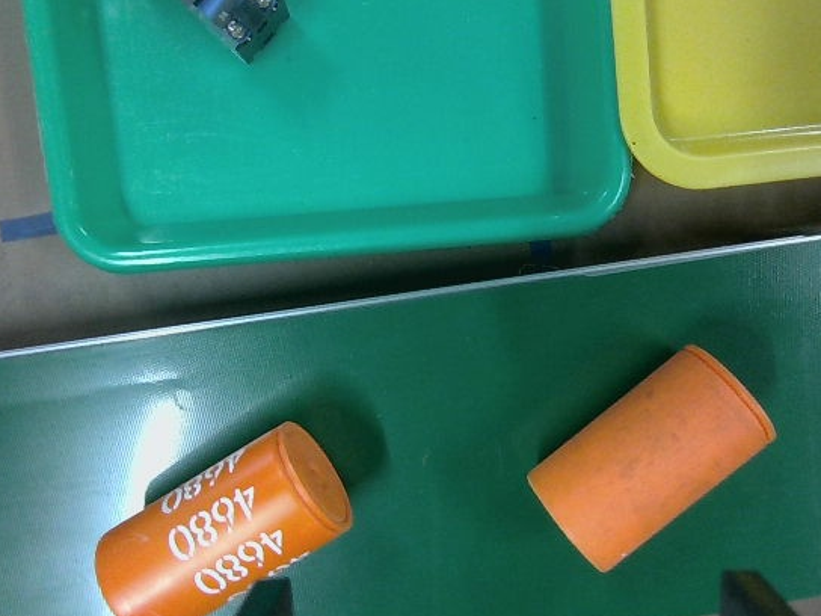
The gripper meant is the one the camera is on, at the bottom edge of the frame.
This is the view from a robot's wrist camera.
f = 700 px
Comparing the yellow tray at pixel (781, 76) with the orange cylinder at pixel (270, 503), the fingertips are nearer to the orange cylinder.
